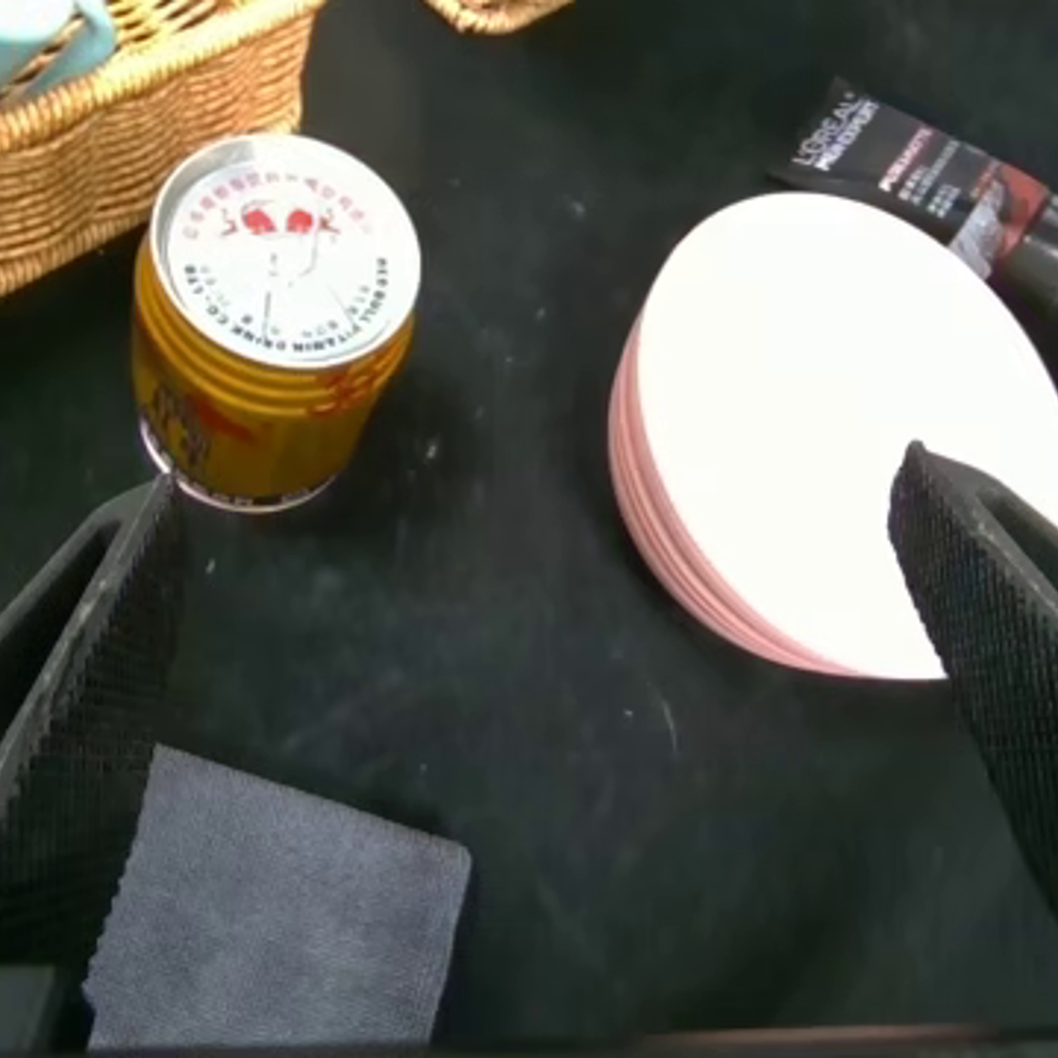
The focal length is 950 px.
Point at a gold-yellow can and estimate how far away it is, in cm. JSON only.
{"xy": [283, 260], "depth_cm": 20.1}
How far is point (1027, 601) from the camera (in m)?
0.091
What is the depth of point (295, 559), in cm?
27.8
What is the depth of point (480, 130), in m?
0.344
